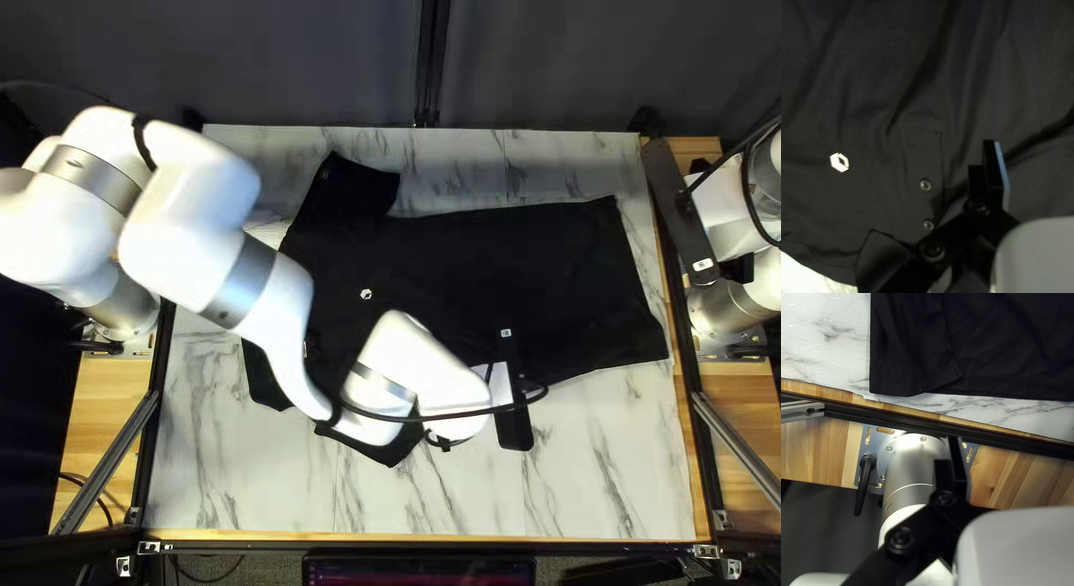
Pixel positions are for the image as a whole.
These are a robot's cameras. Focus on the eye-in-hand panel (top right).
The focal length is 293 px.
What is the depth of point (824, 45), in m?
0.242
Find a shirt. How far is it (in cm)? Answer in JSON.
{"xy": [1043, 71], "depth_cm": 21.3}
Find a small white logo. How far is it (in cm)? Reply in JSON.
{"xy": [839, 162], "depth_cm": 29.7}
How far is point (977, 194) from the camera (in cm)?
11.2
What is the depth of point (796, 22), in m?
0.239
